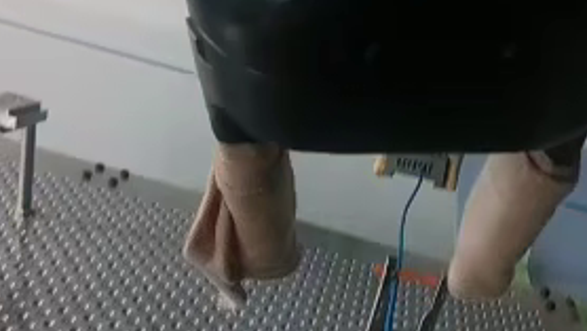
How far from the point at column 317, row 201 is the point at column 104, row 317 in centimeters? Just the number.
64.2
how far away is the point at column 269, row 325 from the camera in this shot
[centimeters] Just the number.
53.7
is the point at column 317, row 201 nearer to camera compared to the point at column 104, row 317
No
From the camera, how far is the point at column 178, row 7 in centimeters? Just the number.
133.8
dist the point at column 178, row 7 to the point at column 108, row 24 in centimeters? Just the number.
13.9
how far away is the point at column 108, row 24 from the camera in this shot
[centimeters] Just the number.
131.7
